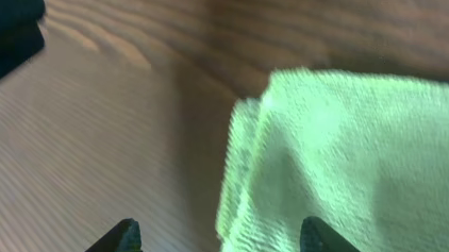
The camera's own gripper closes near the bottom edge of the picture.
Q1. The cloth at <416, 160> — how far ahead of the fingertips along the approach axis? Round it.
A1. The forward offset of the cloth at <416, 160> from the gripper's fingertips along the gripper's pointing direction is 2 inches.

Q2. With respect to the gripper, is the cloth at <416, 160> located on the left or on the right?
A2. The side of the gripper that the cloth at <416, 160> is on is the right.

